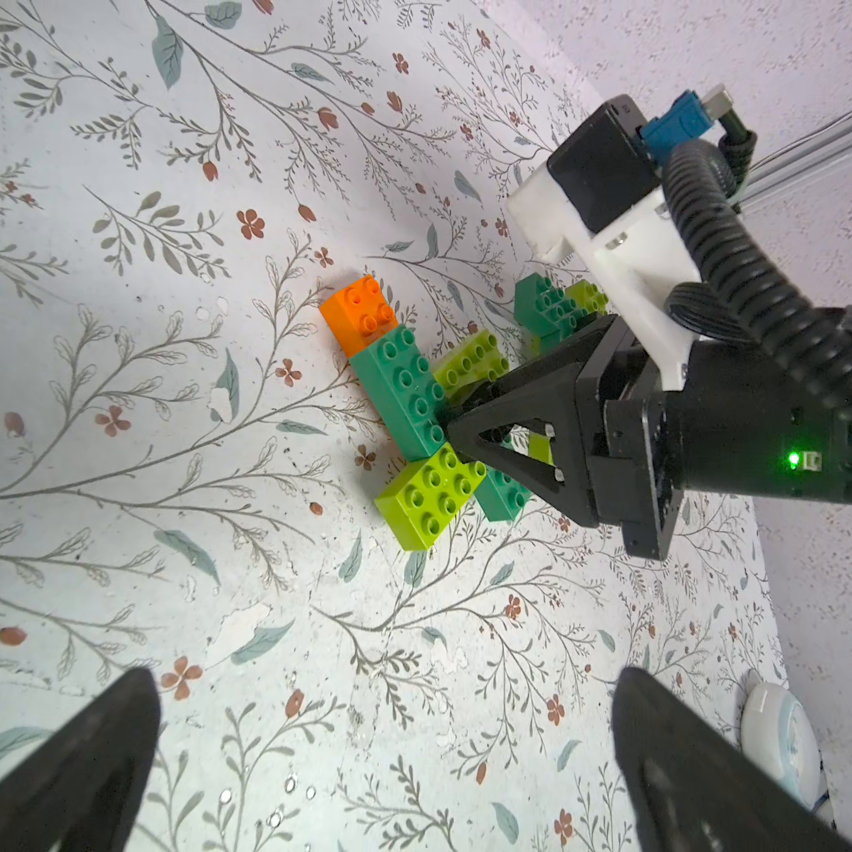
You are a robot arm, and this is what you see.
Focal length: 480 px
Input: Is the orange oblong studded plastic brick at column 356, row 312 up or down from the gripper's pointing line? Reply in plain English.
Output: In the end effector's frame, pointing straight at the orange oblong studded plastic brick at column 356, row 312 requires the gripper to move up.
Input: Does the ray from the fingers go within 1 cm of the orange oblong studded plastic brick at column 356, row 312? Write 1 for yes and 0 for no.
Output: 0
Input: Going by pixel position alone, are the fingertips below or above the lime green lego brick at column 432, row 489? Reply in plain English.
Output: The fingertips appear below the lime green lego brick at column 432, row 489 in the photo.
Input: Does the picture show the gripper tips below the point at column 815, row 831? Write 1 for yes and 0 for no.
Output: 0.
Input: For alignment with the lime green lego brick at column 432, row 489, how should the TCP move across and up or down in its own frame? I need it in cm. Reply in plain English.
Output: The in-plane displacement from the gripper axis to the lime green lego brick at column 432, row 489 amounts to 2.0 cm to the right and 4.7 cm down.
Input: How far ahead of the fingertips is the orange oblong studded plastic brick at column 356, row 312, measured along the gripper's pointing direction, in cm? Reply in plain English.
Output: The approach-axis offset between the TCP and the orange oblong studded plastic brick at column 356, row 312 is 18.2 cm.
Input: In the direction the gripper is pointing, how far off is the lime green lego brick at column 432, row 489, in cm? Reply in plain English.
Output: The gripper's remaining advance to be level with the lime green lego brick at column 432, row 489 is 13.5 cm.
